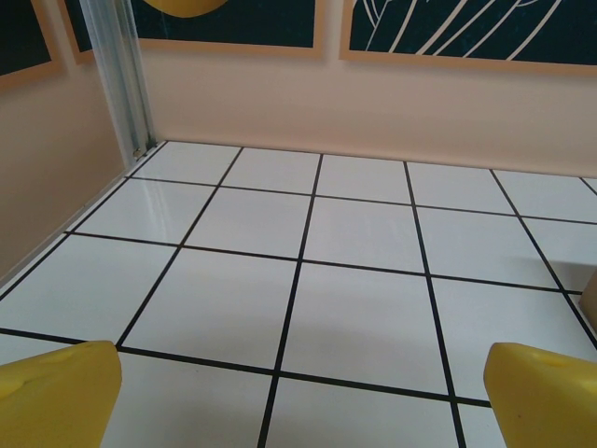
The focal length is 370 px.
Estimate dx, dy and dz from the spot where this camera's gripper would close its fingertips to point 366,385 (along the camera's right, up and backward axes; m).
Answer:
(0.038, -0.056, -0.114)

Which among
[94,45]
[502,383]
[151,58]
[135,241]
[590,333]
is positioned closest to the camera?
[502,383]

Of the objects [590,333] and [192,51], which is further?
[192,51]

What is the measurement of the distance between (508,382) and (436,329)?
166mm

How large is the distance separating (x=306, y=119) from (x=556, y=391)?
0.439m

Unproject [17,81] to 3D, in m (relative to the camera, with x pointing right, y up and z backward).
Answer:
(-0.251, 0.130, -0.328)

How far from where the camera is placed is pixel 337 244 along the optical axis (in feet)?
1.022

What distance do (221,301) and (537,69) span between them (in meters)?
0.416

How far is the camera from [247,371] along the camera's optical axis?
0.701 ft

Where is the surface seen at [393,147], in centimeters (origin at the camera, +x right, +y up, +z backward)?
(12.5, 10.1, -47.8)

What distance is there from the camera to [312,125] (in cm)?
47.8

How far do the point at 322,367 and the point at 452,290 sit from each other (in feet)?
0.390

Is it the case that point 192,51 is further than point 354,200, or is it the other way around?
point 192,51

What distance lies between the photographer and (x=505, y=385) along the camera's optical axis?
0.087 m

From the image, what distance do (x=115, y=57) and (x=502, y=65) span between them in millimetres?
445

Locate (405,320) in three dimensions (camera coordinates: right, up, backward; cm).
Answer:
(7.3, -6.3, -24.7)

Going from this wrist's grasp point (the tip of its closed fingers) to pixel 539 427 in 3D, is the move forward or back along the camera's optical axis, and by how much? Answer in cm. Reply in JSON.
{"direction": "back", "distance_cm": 1.9}

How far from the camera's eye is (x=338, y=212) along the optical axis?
1.149 feet

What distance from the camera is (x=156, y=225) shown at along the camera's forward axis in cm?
32.6

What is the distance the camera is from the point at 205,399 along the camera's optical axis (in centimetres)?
19.9

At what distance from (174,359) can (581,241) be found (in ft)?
1.139

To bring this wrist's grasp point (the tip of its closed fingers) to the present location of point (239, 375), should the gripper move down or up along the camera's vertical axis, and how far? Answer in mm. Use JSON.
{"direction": "down", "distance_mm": 52}

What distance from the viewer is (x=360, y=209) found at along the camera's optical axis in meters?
0.356

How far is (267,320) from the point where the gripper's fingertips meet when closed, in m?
0.154

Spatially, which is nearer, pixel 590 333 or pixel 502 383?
pixel 502 383

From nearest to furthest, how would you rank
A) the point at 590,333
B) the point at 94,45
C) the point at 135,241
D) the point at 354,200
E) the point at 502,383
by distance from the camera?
1. the point at 502,383
2. the point at 590,333
3. the point at 135,241
4. the point at 354,200
5. the point at 94,45

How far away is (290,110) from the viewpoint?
47.1cm
